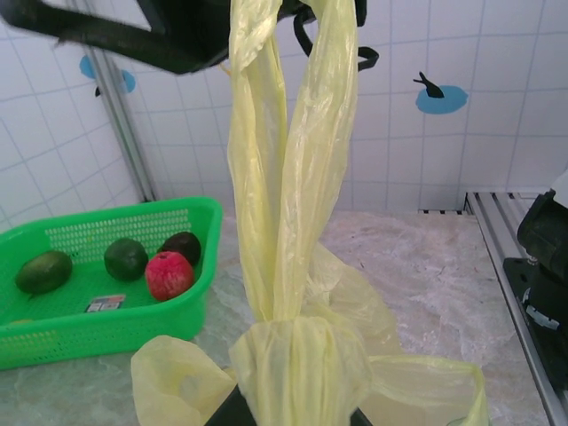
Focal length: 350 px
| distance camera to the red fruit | 48 centimetres. |
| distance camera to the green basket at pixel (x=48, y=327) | 37 centimetres. |
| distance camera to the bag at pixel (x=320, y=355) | 7 centimetres. |
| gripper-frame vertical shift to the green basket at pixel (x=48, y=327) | Down by 20 centimetres. |
